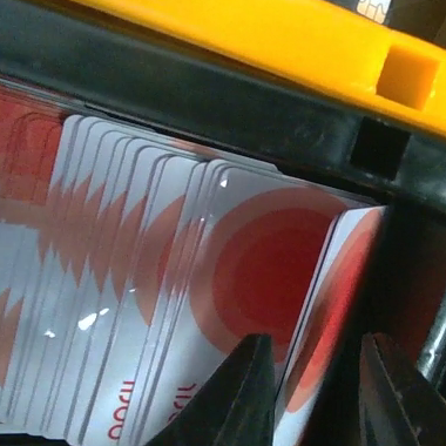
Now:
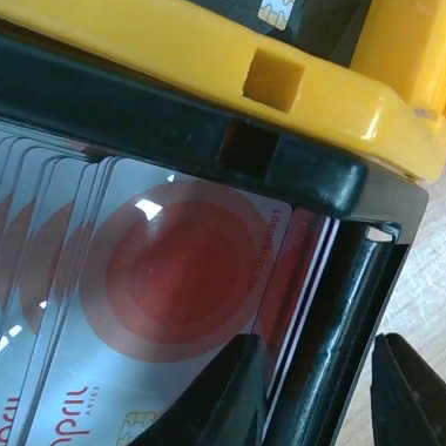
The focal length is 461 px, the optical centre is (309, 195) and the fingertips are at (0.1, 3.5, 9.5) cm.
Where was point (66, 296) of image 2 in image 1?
[176, 292]
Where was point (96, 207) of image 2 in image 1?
[206, 207]
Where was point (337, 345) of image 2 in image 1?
[440, 347]
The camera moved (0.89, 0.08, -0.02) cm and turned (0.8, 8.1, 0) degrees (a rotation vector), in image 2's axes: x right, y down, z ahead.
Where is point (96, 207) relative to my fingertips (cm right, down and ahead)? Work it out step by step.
In image 1: (206, 207)
Lens distortion: small
Corrected for the turn = (206, 207) rotated by (-0.8, -8.1, 0) degrees = (135, 214)
Disparity in x = 135 - 96 = 39 px
Pixels from centre = 135 - 309 = -174 px
Depth = (focal length * move right - pixels from centre * move ahead) / disparity = (461 * 0.89 - (-174) * (-0.02)) / 39 = (410.29 - 3.48) / 39 = 406.81 / 39 = 10.4 cm
Right of the camera = (x - centre x) * depth / focal length = (96 - 309) * 10.4 / 461 = -4.8 cm
Down from the camera = (y - centre y) * depth / focal length = (207 - 195) * 10.4 / 461 = 0.3 cm
Offset = (right, down, depth) - fingertips = (-4.8, 0.3, 10.4) - (0.1, 3.5, 9.5) = (-4.9, -3.2, 0.9) cm
Between the fingers? no
